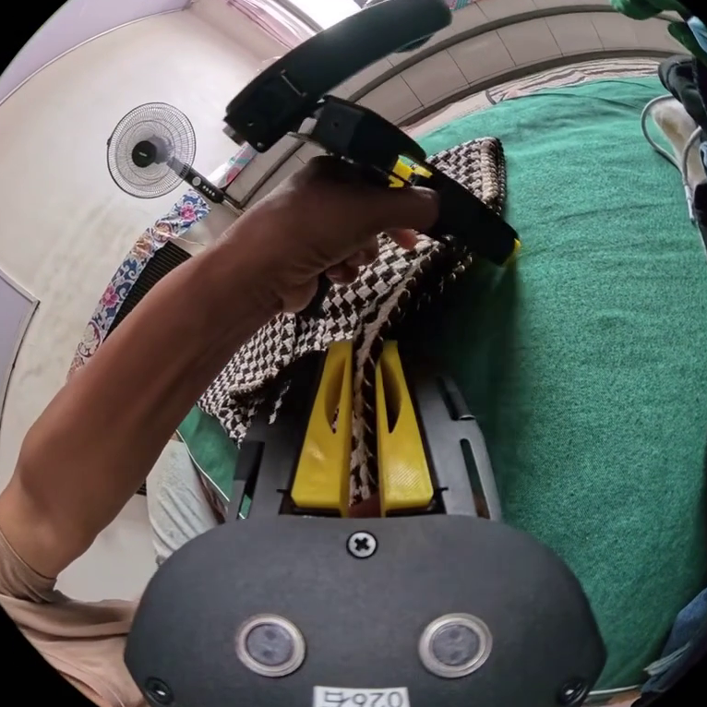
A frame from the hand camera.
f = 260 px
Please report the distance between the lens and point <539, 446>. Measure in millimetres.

The camera is 160 millimetres from point <539, 446>.

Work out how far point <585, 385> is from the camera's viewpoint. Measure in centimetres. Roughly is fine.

Close to 15 centimetres.

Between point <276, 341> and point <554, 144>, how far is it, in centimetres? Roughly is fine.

approx 58 centimetres

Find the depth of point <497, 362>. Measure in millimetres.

Estimated at 212 millimetres.

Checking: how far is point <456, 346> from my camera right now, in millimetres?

It's about 245 millimetres away.

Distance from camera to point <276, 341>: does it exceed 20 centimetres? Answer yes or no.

Yes.

